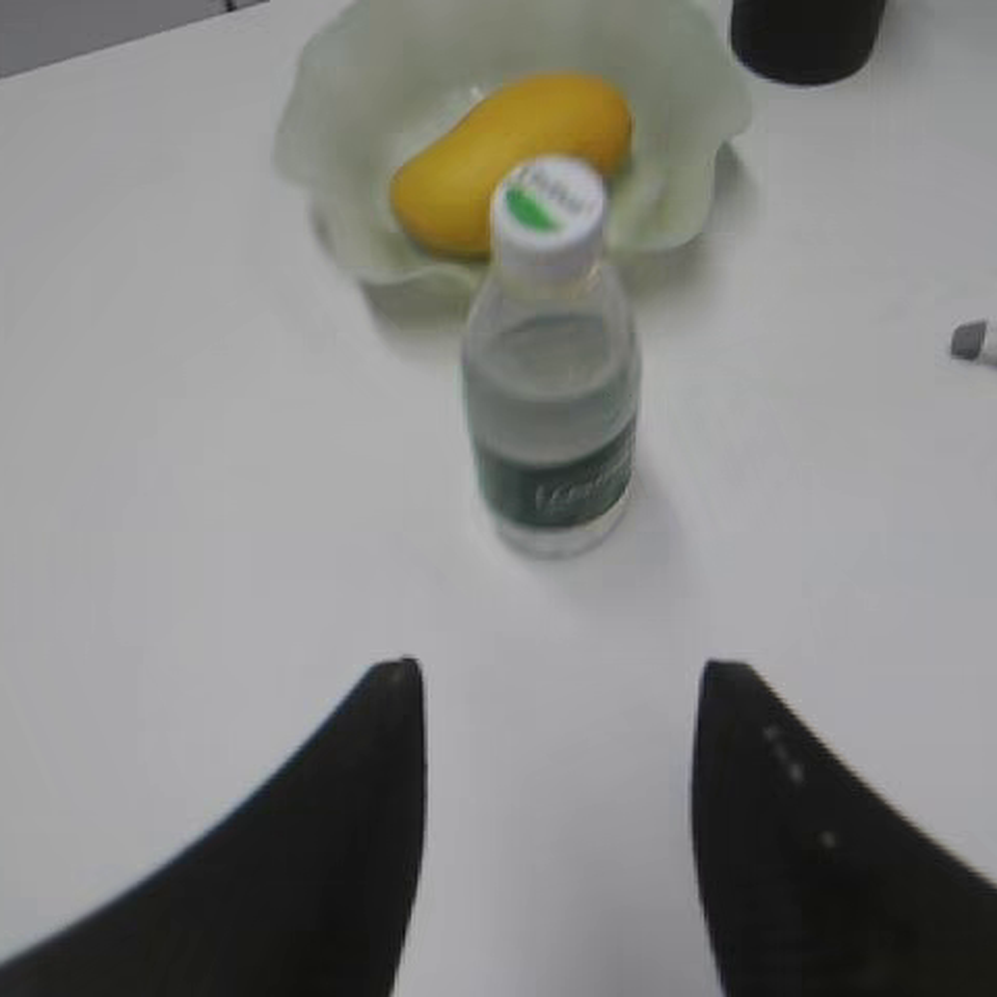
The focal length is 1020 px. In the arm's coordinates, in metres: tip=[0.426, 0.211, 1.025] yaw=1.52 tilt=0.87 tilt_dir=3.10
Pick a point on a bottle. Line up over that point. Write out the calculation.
Bottle: pixel (551, 362)
Going straight down, the gripper lands at: (552, 936)
Offset right in the image ~ 0.000 m
Offset up in the image ~ 0.147 m
Image right, in the arm's axes = (cos(yaw), sin(yaw)) = (cos(1.52), sin(1.52)) = (0.051, 0.999)
Image up, in the arm's axes = (-sin(yaw), cos(yaw)) = (-0.999, 0.051)
Move = offset right * image right + offset up * image up = 0.000 * (0.051, 0.999) + 0.147 * (-0.999, 0.051) = (-0.147, 0.007) m
Goal = tip + move = (0.426, 0.211) + (-0.147, 0.007) = (0.279, 0.218) m
Distance to move = sqrt((-0.147)**2 + 0.007**2) = 0.147 m
Lined up before moving (within 0.02 m)? 0.147 >= 0.02, so no
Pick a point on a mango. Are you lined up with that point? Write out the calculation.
Mango: pixel (547, 113)
Going straight down, the gripper lands at: (552, 936)
Offset right in the image ~ -0.003 m
Offset up in the image ~ 0.330 m
Image right, in the arm's axes = (cos(yaw), sin(yaw)) = (cos(1.52), sin(1.52)) = (0.051, 0.999)
Image up, in the arm's axes = (-sin(yaw), cos(yaw)) = (-0.999, 0.051)
Move = offset right * image right + offset up * image up = -0.003 * (0.051, 0.999) + 0.330 * (-0.999, 0.051) = (-0.330, 0.014) m
Goal = tip + move = (0.426, 0.211) + (-0.330, 0.014) = (0.096, 0.225) m
Distance to move = sqrt((-0.330)**2 + 0.014**2) = 0.330 m
Lined up (within 0.02 m)? 0.330 >= 0.02, so no
